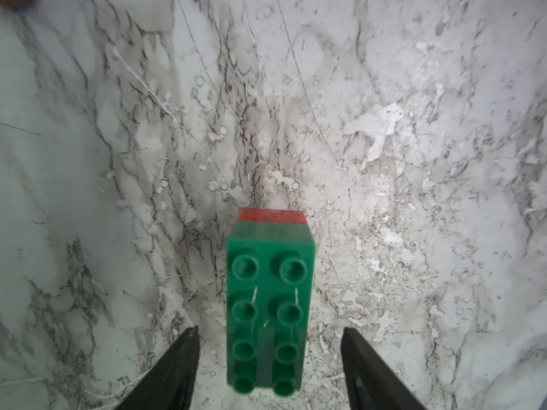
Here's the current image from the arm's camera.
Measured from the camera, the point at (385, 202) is 5.8 in away.
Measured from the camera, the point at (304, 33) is 4.8 in away.
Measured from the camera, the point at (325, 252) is 6.1 in away.
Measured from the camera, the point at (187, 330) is 3.5 in away.
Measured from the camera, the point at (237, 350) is 3.4 in away.
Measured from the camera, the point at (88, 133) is 5.2 in away.
